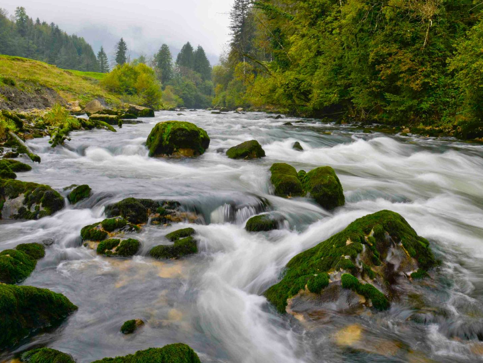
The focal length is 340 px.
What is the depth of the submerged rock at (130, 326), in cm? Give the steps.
Endpoints: (121, 333), (140, 319)
True size ~ 24.2 cm
Size in the image = sqrt((140 - 121)**2 + (333 - 319)**2) = 24 px
Distance = focal length * true size / size in the image = 340 * 24.2 / 24 = 342.8 cm
